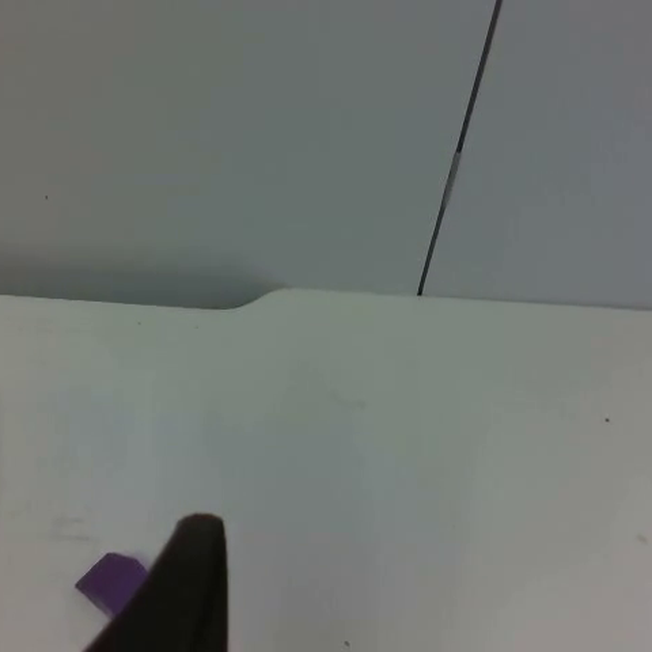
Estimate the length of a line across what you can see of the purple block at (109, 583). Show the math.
Real span ≈ 3.6 cm
Edge pixels: (92, 603), (133, 558)
Span in pixels = √((133 − 92)² + (603 − 558)²) = 61 px
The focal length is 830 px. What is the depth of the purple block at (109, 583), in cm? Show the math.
Depth = focal length × real span ÷ span in pixels = 830 × 3.6 ÷ 61 = 49.0 cm
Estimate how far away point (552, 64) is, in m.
0.504
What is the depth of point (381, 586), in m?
0.519
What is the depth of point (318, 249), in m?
0.645
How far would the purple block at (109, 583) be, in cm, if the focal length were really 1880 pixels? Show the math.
Depth = focal length × real span ÷ span in pixels = 1880 × 3.6 ÷ 61 = 111.0 cm
